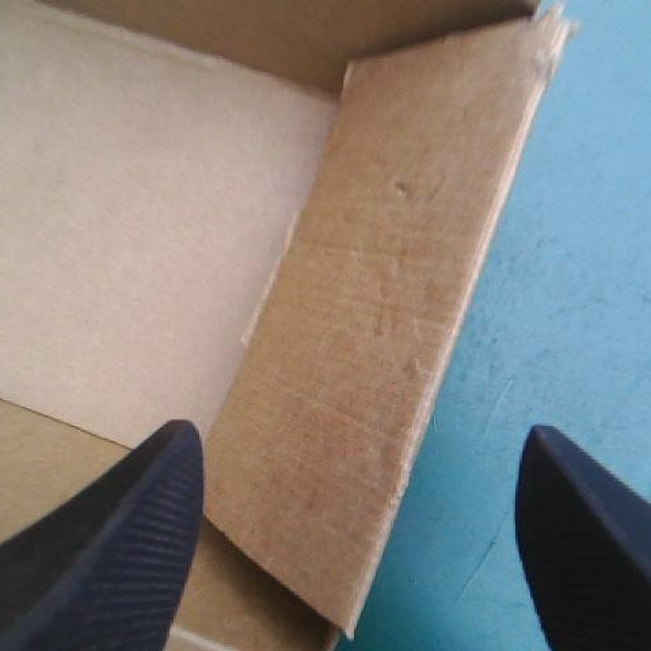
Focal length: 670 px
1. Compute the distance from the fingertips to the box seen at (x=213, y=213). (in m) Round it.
0.20 m away.
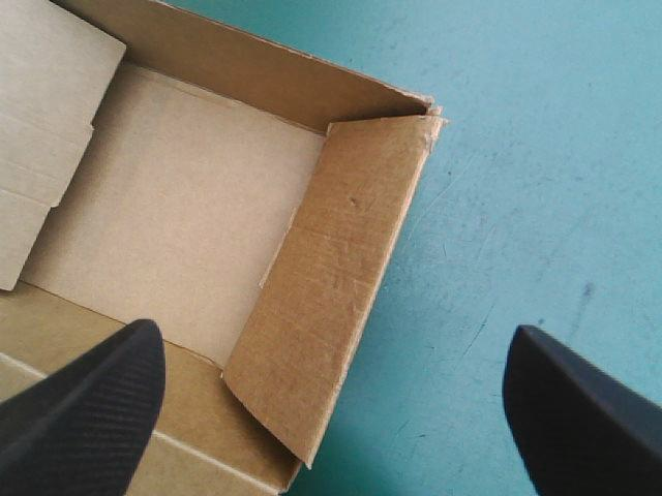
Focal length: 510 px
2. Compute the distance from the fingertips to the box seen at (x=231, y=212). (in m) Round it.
0.26 m away.
